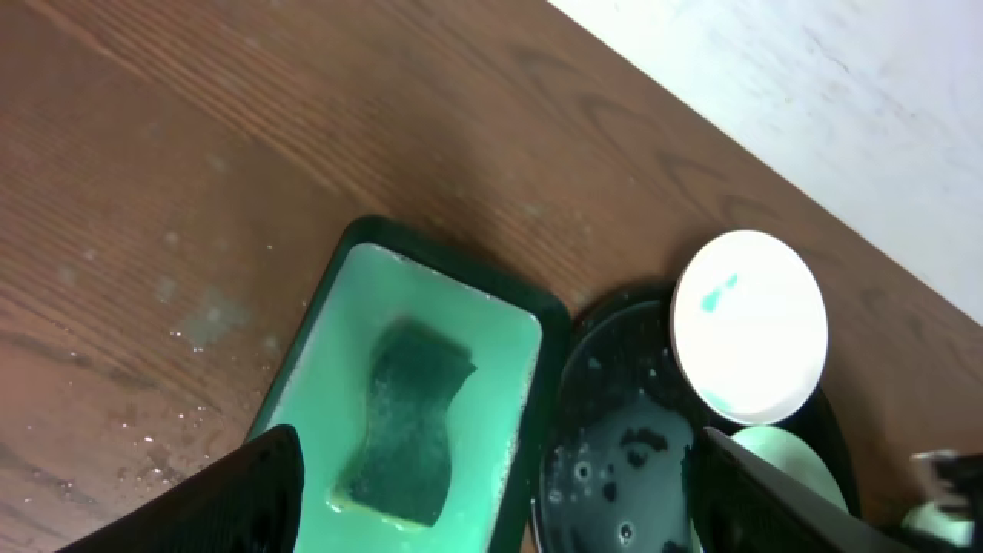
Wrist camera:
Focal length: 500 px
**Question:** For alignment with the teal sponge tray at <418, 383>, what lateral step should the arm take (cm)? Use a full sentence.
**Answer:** Centering the tool tip on the teal sponge tray at <418, 383> calls for a sideways translation of 5.5 cm left.

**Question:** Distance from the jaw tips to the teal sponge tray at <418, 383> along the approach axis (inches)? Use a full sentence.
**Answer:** Looking down the gripper's axis, the fingertips are behind the teal sponge tray at <418, 383> by 8.7 in.

